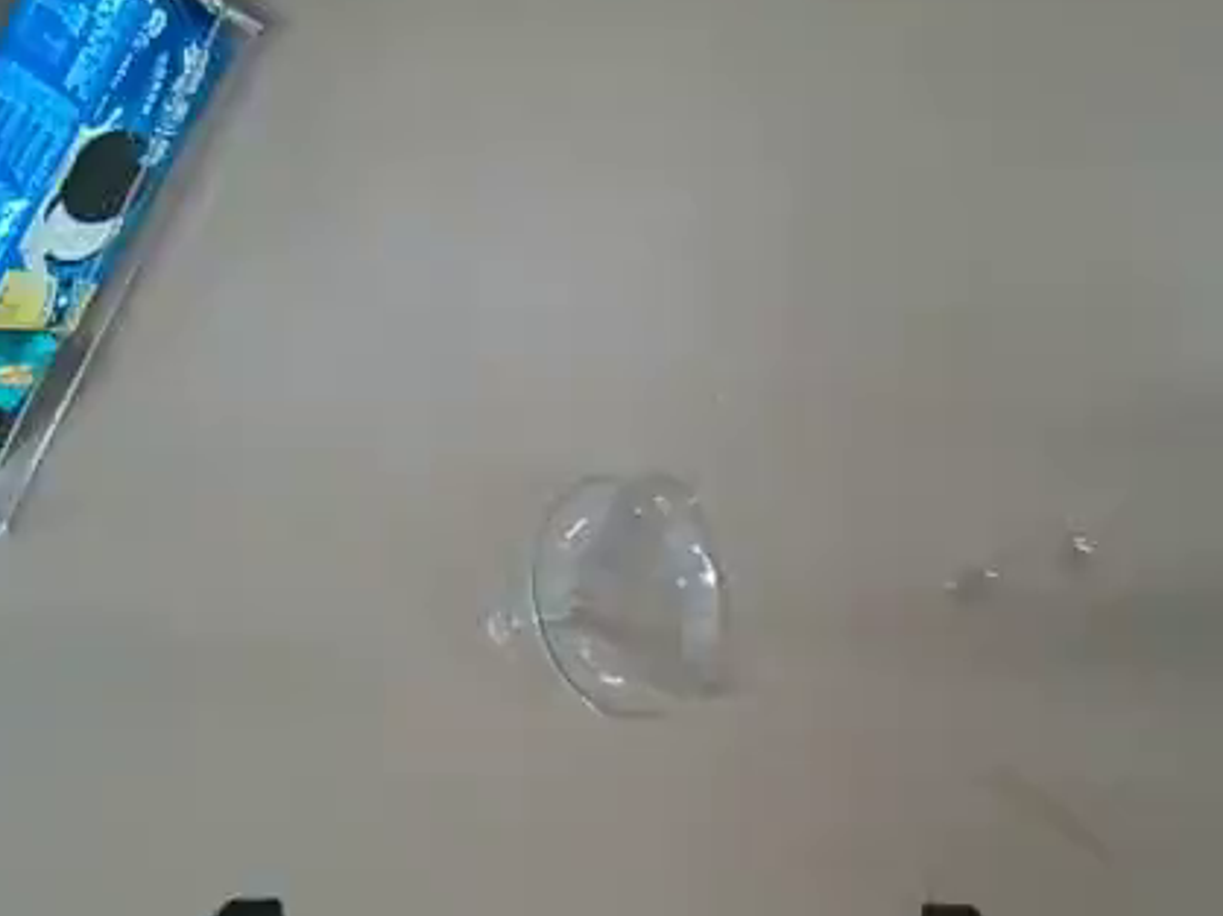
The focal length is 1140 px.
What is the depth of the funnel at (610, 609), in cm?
58.4
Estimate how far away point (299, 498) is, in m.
0.591
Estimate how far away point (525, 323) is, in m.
0.554
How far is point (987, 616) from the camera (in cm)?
54.1
